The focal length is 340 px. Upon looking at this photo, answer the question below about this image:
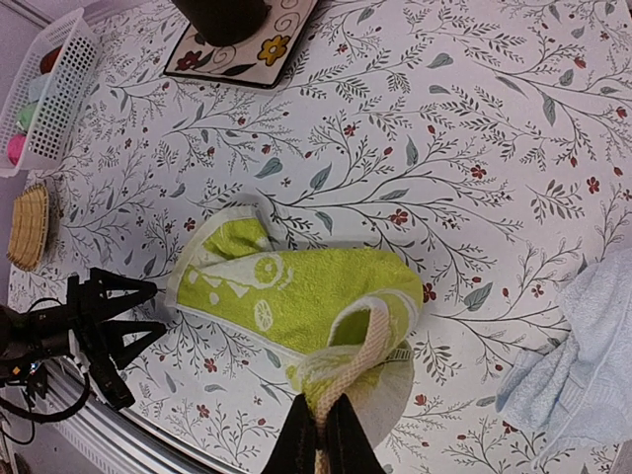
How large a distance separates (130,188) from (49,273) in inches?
10.68

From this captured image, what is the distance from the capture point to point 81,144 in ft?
1.637

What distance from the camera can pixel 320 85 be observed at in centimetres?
36.0

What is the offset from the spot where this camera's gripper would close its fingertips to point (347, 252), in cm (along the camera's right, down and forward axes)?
(2.6, -3.6, 21.5)

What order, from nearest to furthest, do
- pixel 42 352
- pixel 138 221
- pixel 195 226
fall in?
pixel 42 352
pixel 195 226
pixel 138 221

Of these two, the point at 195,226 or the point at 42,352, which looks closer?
the point at 42,352

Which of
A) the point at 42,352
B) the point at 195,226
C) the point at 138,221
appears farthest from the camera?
the point at 138,221

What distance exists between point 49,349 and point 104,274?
0.106m

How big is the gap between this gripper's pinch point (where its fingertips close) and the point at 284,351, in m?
0.226

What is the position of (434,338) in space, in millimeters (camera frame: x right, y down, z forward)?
(108, 96, 289)

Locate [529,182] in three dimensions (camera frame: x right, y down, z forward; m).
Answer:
(0.205, -0.051, 0.278)

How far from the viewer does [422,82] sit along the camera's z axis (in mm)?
324

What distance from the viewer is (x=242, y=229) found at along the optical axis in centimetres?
33.8

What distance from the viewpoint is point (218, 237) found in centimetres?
35.1

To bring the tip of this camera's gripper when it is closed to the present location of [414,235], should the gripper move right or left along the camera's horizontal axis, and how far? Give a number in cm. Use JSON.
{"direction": "right", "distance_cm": 8.9}

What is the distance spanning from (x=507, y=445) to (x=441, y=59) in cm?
40.9

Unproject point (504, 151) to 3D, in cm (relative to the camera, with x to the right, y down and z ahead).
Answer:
(18.3, -8.2, 29.0)

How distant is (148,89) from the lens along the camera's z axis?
1.493 ft

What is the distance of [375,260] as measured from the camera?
0.976ft

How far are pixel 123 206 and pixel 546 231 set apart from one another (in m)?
0.525

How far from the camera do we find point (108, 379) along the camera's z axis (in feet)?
0.818

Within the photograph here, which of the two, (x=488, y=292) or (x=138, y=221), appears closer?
(x=488, y=292)

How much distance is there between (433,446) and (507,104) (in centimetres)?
35.3

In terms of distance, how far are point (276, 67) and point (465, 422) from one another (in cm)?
43.2

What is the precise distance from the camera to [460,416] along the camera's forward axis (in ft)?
0.883

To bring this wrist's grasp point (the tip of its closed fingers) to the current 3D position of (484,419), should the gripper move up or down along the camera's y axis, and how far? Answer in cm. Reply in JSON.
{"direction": "down", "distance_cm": 12.4}

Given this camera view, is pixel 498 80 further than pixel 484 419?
Yes
